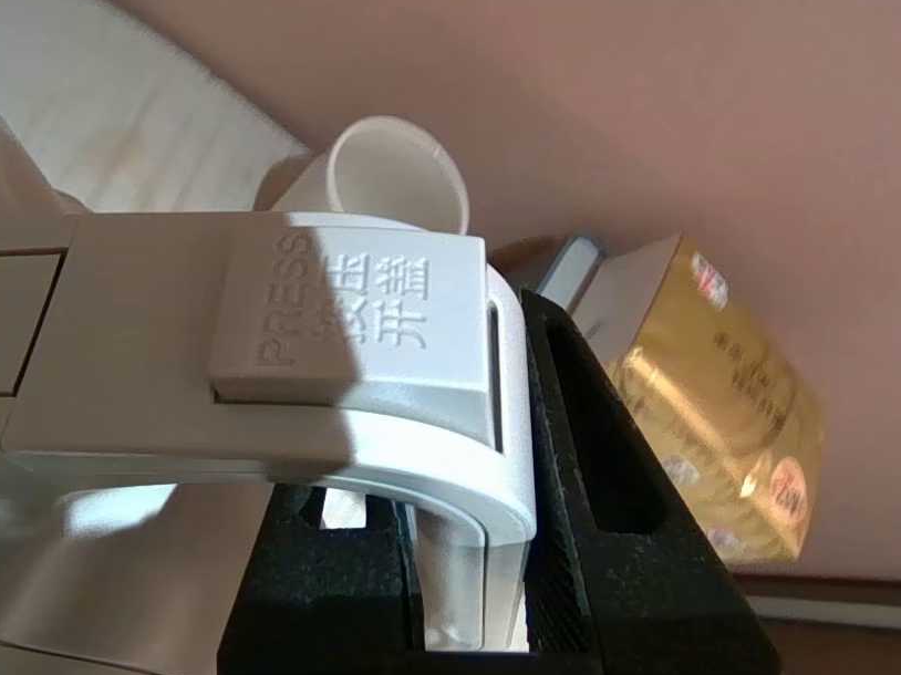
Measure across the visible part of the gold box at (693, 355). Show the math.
True span ≈ 15.9 cm
Edge pixels: (630, 253), (806, 538)
Apparent span = √((806 - 630)² + (538 - 253)²) = 335 px
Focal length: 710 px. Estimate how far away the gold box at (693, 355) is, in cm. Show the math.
Distance from the camera = focal length · true span / apparent span = 710 · 15.9 / 335 = 33.7 cm
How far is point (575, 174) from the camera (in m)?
0.376
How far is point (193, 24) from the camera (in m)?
0.380
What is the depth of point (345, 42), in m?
0.356
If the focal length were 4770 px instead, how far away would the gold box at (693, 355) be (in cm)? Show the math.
Distance from the camera = focal length · true span / apparent span = 4770 · 15.9 / 335 = 226.4 cm
